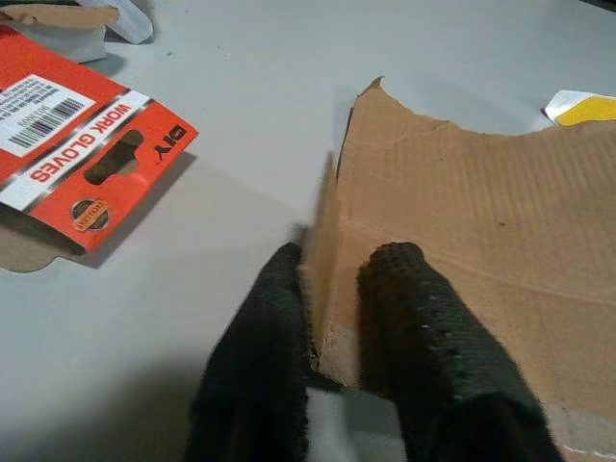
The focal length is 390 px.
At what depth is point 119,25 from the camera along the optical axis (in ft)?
0.531

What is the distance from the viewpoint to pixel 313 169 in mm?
140

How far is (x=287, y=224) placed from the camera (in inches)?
4.65

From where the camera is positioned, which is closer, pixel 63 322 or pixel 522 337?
pixel 63 322

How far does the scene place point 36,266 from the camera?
92 millimetres

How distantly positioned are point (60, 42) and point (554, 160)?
0.200 metres

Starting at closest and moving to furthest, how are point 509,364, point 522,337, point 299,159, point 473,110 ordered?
point 509,364, point 522,337, point 299,159, point 473,110

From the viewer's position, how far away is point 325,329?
9.6cm

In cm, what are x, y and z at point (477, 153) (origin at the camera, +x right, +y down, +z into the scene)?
(7.4, -3.4, 17.0)

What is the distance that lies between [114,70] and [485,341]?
16.4cm

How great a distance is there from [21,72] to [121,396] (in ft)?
0.313

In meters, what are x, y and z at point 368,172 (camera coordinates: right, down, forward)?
(0.023, -0.022, 0.152)

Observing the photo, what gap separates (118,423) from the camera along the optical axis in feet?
0.253

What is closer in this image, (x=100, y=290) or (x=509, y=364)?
(x=509, y=364)

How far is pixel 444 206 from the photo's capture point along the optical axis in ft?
0.490

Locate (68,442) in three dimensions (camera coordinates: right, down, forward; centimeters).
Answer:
(-4.6, 4.0, 7.4)

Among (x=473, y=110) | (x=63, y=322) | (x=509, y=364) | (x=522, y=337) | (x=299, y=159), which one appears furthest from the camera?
(x=473, y=110)

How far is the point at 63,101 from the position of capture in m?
0.110

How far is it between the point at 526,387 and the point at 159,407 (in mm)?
69

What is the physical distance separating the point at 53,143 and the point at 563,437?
0.145 metres

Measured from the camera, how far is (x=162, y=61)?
16.8 centimetres

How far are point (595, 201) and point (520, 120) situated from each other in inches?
2.78

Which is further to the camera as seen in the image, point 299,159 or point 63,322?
point 299,159
